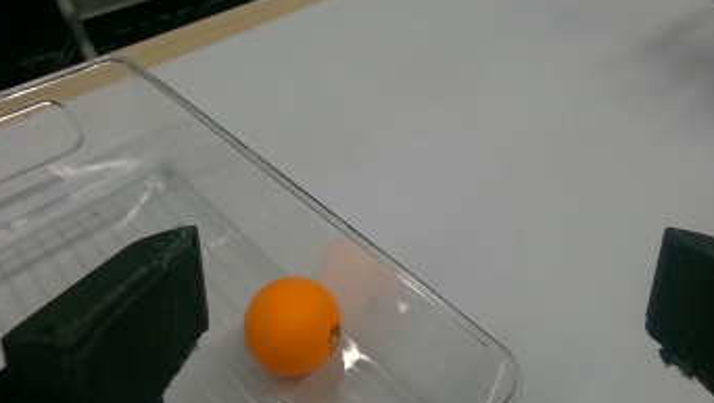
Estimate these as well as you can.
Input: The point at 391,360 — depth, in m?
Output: 0.210 m.
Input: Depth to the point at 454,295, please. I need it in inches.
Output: 9.2 in.
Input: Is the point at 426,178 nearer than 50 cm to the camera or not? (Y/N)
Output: Y.
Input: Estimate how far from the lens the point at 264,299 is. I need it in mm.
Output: 189 mm.
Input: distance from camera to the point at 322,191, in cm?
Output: 29.5 cm.
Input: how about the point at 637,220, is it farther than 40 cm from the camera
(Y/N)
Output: N.
